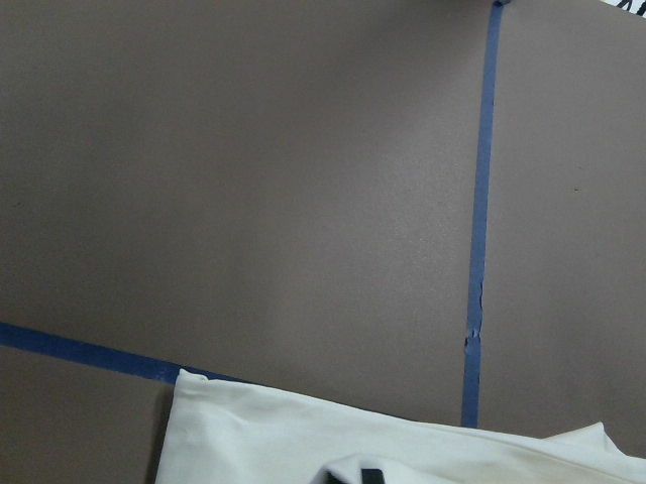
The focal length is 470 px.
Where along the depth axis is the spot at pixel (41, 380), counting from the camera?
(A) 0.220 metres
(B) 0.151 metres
A
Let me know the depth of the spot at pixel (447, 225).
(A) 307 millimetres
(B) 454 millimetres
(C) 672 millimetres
A
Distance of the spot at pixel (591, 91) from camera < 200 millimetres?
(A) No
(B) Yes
A
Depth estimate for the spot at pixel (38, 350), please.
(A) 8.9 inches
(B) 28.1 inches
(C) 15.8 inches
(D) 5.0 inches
A
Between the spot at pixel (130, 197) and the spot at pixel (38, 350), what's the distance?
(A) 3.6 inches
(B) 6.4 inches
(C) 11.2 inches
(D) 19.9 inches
A
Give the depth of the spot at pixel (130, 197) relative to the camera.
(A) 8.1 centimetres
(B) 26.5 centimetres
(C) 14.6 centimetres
B
